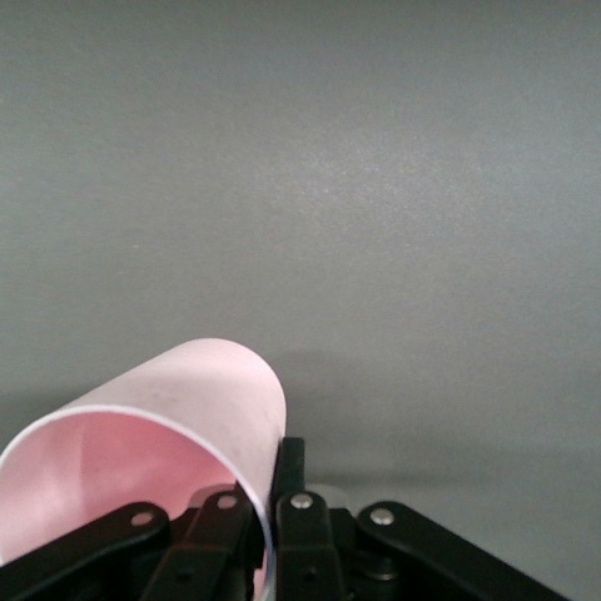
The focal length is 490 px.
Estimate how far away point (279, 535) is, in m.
0.107
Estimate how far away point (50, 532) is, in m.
0.160
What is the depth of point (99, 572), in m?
0.098
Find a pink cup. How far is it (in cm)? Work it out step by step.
Location: (192, 420)
Edges: (14, 439), (272, 472)
Apparent size = sqrt((272 - 14)**2 + (472 - 439)**2) = 260 px
Physical size ~ 7.7 cm
Distance = focal length * physical size / apparent size = 490 * 7.7 / 260 = 14.5 cm
